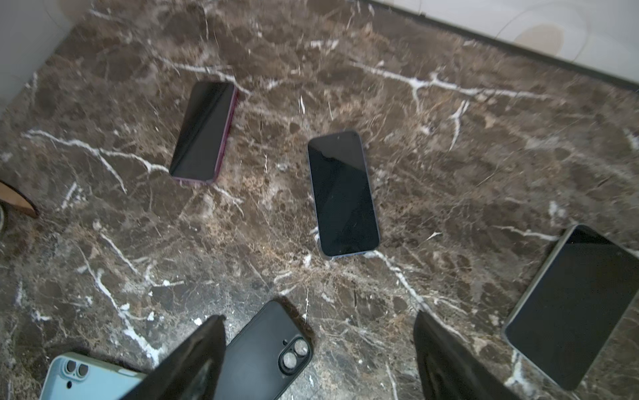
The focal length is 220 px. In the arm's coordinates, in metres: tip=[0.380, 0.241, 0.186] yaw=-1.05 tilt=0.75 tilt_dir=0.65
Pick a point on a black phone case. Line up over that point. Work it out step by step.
Black phone case: pixel (254, 378)
Going straight down, the gripper lands at: (335, 287)
Offset right in the picture ≈ -0.092 m
Offset up in the picture ≈ -0.088 m
Picture right, in the arm's axes = (cos(yaw), sin(yaw)) = (cos(-1.05), sin(-1.05)) = (0.498, -0.867)
Picture up, in the arm's axes = (-sin(yaw), cos(yaw)) = (0.867, 0.498)
Move = offset right × picture right + offset up × picture up = -0.092 × (0.498, -0.867) + (-0.088) × (0.867, 0.498) = (-0.122, 0.036) m
Goal = tip + move = (0.380, 0.241) + (-0.122, 0.036) = (0.258, 0.277) m
Length of the move = √((-0.122)² + 0.036²) = 0.127 m
Lined up already (within 0.02 m)? 0.127 ≥ 0.02, so no
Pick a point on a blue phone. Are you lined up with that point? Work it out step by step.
Blue phone: pixel (81, 378)
Going straight down, the gripper lands at: (335, 287)
Offset right in the picture ≈ -0.310 m
Offset up in the picture ≈ -0.096 m
Picture right, in the arm's axes = (cos(yaw), sin(yaw)) = (cos(-1.05), sin(-1.05)) = (0.498, -0.867)
Picture up, in the arm's axes = (-sin(yaw), cos(yaw)) = (0.867, 0.498)
Move = offset right × picture right + offset up × picture up = -0.310 × (0.498, -0.867) + (-0.096) × (0.867, 0.498) = (-0.238, 0.221) m
Goal = tip + move = (0.380, 0.241) + (-0.238, 0.221) = (0.142, 0.462) m
Length of the move = √((-0.238)² + 0.221²) = 0.325 m
Lined up (within 0.02 m)? 0.325 ≥ 0.02, so no
